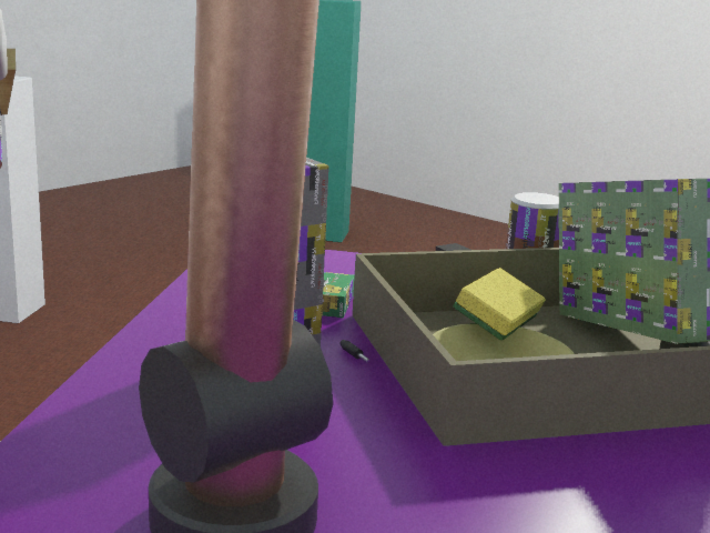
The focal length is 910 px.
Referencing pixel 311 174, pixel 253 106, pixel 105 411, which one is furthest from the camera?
pixel 311 174

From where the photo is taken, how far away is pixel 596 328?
104.3cm

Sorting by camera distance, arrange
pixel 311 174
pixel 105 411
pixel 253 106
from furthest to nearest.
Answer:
1. pixel 311 174
2. pixel 105 411
3. pixel 253 106

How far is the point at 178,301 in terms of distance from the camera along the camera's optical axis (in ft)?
3.46

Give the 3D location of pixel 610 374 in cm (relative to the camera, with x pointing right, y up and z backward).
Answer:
(22.1, -9.4, -79.3)

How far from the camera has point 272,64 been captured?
0.50 metres

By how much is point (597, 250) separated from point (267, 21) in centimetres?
58.6

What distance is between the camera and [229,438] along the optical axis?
56.4 centimetres

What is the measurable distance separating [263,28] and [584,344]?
620 mm

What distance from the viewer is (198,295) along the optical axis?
0.56m

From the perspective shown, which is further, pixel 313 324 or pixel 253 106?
pixel 313 324

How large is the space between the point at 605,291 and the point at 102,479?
0.55 metres

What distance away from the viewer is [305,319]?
0.90 metres

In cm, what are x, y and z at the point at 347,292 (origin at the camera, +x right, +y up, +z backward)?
(-0.8, -3.0, -105.0)

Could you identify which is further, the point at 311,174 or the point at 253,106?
the point at 311,174

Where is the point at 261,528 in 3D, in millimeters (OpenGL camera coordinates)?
(-61, -171, -590)

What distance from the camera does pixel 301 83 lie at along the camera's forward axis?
52.3cm

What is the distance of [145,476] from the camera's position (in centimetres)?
69.7

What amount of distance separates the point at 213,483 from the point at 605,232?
1.769 ft

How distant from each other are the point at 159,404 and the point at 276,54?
0.809 feet

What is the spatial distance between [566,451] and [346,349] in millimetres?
259

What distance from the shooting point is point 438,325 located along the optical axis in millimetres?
1022
